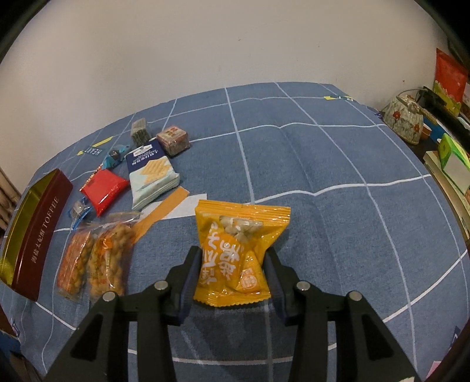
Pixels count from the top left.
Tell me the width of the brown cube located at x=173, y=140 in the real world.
The width across the brown cube located at x=173, y=140 works out to 3.6 cm.

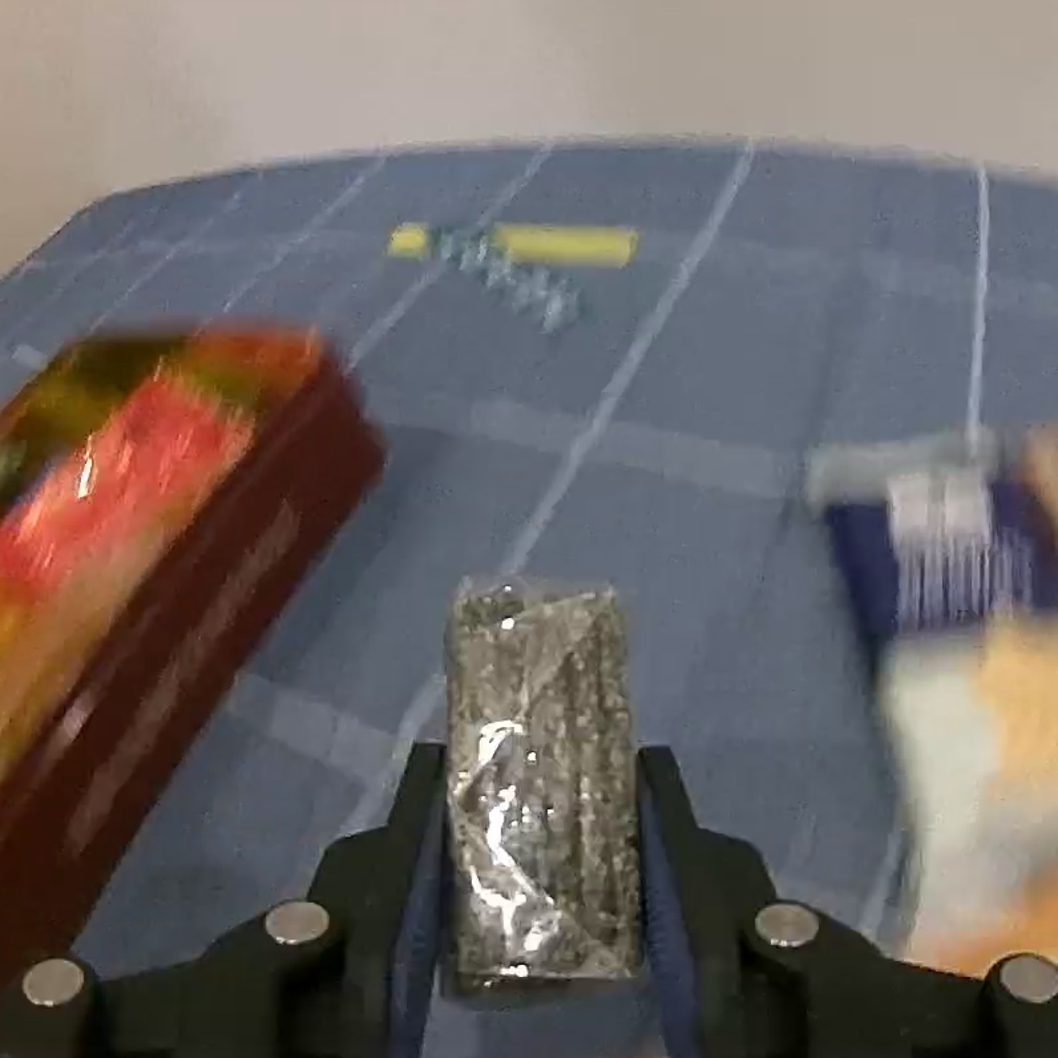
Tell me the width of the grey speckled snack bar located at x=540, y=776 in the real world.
The width across the grey speckled snack bar located at x=540, y=776 works out to 2.6 cm.

